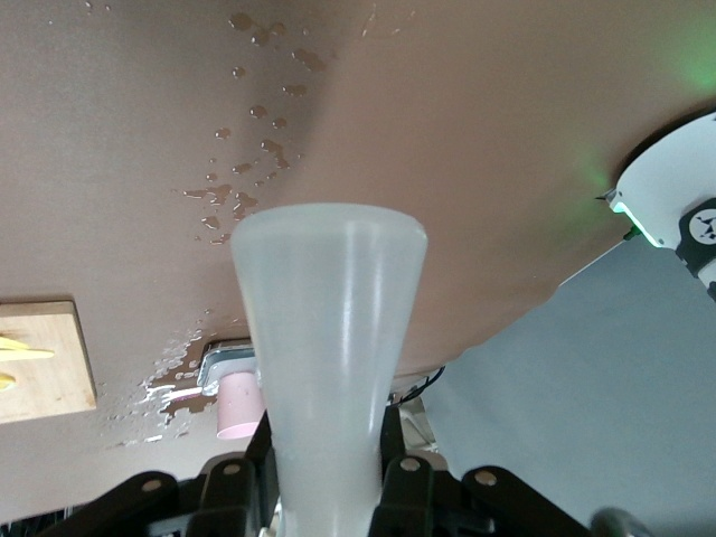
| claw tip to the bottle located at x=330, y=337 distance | 0.06m. |
